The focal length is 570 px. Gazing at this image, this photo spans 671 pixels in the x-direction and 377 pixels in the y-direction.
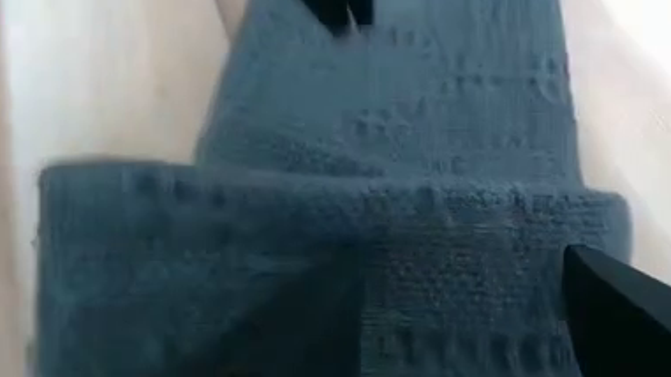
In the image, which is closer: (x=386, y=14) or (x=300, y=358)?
(x=300, y=358)

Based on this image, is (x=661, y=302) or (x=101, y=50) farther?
(x=101, y=50)

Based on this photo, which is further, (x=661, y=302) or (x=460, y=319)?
(x=460, y=319)

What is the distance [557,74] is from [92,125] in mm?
147

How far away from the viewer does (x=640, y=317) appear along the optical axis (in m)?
0.071

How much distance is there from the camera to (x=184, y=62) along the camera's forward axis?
7.59 inches

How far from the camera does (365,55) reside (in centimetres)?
18.2

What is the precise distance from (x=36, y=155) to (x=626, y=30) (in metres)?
0.207

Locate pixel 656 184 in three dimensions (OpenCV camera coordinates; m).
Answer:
(0.103, -0.001, 0.171)

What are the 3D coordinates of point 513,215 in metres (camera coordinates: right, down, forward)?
(0.038, 0.006, 0.118)

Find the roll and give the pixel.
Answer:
(331, 252)

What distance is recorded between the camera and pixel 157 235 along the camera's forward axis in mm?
119

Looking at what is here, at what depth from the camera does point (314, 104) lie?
6.70 inches

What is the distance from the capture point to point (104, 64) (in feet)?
0.627

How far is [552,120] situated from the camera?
0.566 feet

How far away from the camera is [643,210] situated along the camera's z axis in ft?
0.544

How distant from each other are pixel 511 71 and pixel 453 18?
0.095ft

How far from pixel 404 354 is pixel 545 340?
28mm
